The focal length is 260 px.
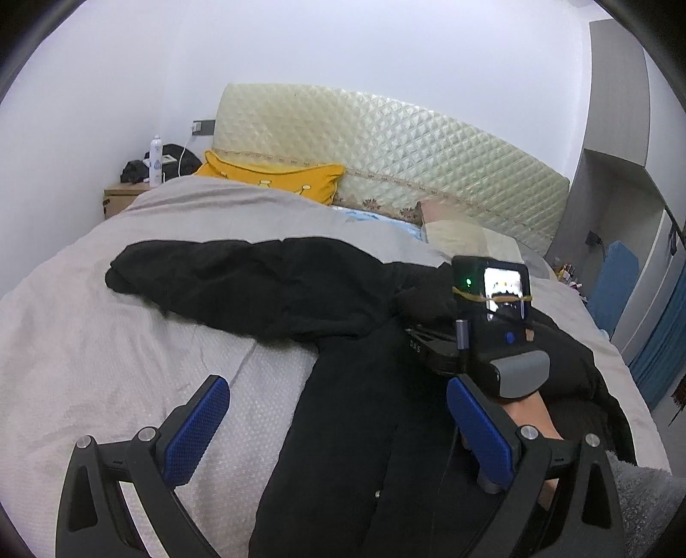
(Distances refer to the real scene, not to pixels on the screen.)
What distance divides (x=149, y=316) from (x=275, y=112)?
39.27 inches

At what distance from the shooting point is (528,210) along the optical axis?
0.972m

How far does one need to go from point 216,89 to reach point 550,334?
1528 millimetres

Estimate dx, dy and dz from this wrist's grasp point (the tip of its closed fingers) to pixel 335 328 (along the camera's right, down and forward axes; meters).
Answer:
(-0.006, 0.000, 0.186)

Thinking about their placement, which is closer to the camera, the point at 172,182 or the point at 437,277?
the point at 437,277

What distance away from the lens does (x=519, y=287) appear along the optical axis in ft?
0.577

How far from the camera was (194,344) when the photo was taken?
300 millimetres

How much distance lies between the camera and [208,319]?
32.4 centimetres

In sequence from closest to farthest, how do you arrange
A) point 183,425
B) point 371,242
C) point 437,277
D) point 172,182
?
point 183,425 → point 437,277 → point 371,242 → point 172,182

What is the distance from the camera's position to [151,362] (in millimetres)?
258

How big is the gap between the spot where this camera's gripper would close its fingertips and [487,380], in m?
0.103

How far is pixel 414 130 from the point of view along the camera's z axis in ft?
2.947

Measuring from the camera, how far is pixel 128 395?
0.698 ft

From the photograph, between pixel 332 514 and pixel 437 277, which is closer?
pixel 332 514

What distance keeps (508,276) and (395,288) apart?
0.802 feet

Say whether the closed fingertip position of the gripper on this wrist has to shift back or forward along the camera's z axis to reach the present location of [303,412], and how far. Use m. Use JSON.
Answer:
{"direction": "forward", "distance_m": 0.093}

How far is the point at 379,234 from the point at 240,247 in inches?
16.40

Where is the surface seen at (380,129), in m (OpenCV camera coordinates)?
(0.166, -0.695, 0.910)

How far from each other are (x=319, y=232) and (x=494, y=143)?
0.912m

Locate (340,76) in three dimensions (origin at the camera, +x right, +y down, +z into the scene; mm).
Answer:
(2, -972, 841)

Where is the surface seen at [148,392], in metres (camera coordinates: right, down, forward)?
(-0.217, 0.106, 0.225)

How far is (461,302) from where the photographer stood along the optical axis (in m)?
0.188

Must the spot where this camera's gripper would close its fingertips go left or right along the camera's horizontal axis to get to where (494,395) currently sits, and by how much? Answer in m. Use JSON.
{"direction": "right", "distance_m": 0.101}

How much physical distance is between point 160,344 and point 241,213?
48.6cm

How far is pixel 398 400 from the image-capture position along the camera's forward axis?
0.813 feet

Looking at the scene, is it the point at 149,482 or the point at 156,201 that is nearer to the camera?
the point at 149,482

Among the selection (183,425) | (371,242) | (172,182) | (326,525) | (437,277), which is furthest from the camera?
(172,182)
